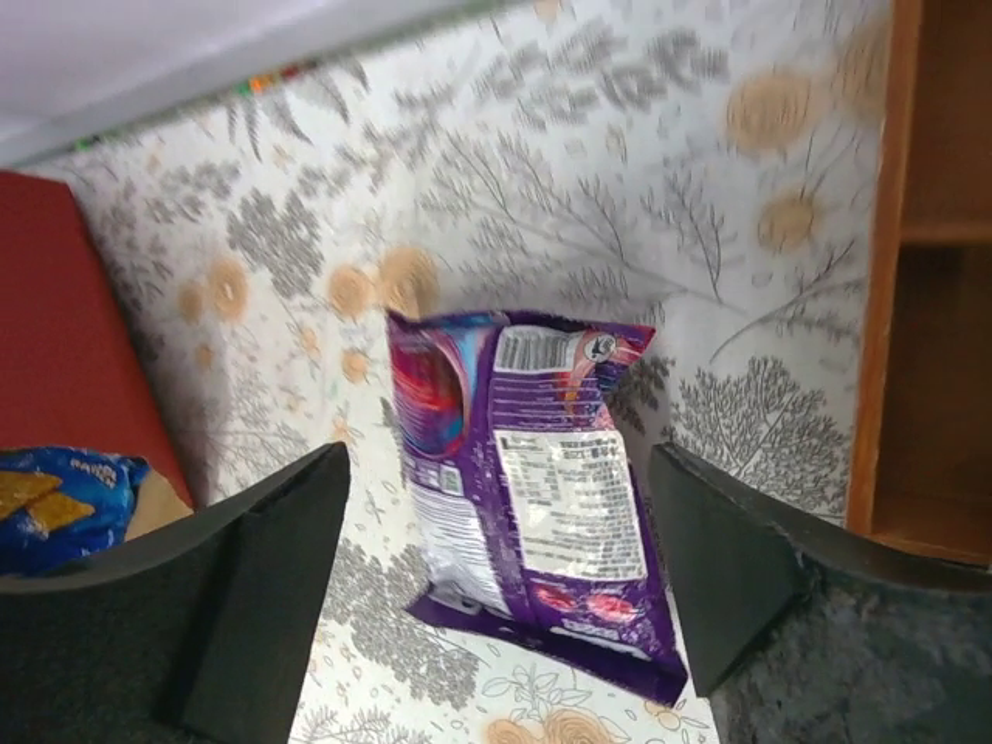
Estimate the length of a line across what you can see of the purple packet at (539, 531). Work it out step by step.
Actual size ≈ 13.8 cm
Edges: (523, 312), (548, 655)
Size in pixels = √((548 - 523)² + (655 - 312)²) = 344 px
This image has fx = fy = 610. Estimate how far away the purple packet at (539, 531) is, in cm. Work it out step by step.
Distance = focal length · actual size / size in pixels = 610 · 13.8 / 344 = 24.5 cm
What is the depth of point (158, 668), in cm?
6.8
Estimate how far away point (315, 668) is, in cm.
38.2
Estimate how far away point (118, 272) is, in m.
0.449
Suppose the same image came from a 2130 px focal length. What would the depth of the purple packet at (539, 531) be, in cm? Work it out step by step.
Distance = focal length · actual size / size in pixels = 2130 · 13.8 / 344 = 85.4 cm
